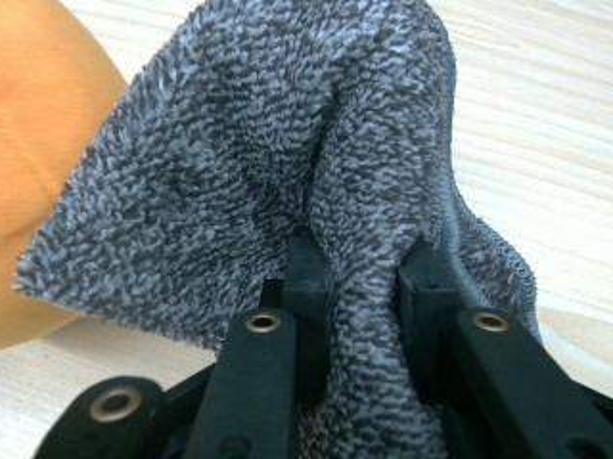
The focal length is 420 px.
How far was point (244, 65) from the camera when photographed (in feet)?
0.26

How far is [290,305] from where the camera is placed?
0.08 m

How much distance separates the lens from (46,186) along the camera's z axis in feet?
0.31

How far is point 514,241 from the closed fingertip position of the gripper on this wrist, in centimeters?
13.0

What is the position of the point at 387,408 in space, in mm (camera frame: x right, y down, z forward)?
(14, 31, 71)

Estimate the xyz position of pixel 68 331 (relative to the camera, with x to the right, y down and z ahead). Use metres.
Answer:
(-0.102, 0.044, 0.179)

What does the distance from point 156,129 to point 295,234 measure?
3.7 cm

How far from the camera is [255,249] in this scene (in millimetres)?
100

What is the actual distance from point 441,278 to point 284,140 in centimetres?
4.1

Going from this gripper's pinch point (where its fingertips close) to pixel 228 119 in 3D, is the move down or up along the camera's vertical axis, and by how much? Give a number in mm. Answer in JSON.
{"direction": "up", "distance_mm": 29}

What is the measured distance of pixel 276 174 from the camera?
91 mm

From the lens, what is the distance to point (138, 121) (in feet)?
0.27

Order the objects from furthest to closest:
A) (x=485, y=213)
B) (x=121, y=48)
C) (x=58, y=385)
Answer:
(x=121, y=48), (x=485, y=213), (x=58, y=385)

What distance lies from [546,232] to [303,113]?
0.17 metres

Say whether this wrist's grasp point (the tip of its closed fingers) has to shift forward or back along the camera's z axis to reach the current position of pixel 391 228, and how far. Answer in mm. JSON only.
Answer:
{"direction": "back", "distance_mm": 29}

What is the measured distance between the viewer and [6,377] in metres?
0.17

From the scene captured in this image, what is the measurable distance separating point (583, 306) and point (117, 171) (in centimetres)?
20.4

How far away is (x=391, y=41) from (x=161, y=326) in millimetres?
81

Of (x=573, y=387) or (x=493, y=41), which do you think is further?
(x=493, y=41)

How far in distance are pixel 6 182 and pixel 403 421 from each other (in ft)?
0.37

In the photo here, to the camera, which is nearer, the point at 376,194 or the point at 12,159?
the point at 376,194

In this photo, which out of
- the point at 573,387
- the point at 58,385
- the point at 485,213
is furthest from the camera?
the point at 485,213

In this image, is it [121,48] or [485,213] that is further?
[121,48]

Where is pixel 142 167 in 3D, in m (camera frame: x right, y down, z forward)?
(-0.033, -0.013, 0.085)

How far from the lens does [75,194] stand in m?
0.09

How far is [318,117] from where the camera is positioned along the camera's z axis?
0.273ft

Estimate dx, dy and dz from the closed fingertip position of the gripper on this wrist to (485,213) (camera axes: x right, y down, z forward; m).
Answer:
(0.080, -0.015, 0.098)
